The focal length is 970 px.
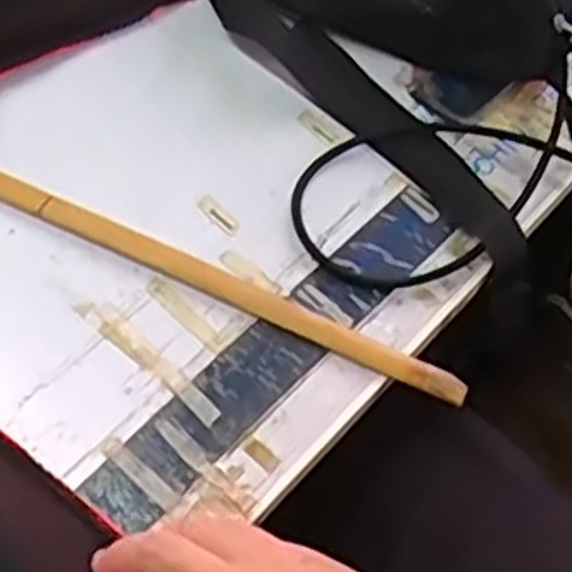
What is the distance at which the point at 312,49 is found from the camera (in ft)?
1.915

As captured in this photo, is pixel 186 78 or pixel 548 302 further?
pixel 548 302

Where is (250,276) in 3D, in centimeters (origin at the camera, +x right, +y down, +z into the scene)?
(-1.9, -0.5, 52.5)

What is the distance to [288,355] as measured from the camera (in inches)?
19.66

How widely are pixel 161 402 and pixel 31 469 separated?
68mm

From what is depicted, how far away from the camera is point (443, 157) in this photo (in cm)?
54.6

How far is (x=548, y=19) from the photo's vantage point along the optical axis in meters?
0.544

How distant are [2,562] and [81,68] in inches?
11.32

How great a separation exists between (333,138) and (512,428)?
1.151 ft

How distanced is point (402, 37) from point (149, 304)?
0.723ft

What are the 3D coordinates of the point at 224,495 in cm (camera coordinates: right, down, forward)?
(-2.9, 10.0, 46.8)

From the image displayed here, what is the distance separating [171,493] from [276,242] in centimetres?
14.8

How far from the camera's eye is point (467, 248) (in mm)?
527

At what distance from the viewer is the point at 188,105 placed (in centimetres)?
56.8

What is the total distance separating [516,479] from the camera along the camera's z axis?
1.792ft

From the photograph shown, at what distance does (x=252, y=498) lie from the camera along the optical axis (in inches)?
18.38

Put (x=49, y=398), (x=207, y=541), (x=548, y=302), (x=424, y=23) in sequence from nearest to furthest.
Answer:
(x=207, y=541) < (x=49, y=398) < (x=424, y=23) < (x=548, y=302)

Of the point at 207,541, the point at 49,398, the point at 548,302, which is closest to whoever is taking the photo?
the point at 207,541

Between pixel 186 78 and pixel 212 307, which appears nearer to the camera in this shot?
pixel 212 307

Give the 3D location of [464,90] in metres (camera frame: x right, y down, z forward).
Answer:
(0.108, -0.119, 0.576)

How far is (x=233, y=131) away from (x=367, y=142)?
3.09 inches

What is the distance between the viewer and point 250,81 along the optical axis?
590 millimetres

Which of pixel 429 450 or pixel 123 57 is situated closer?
pixel 429 450
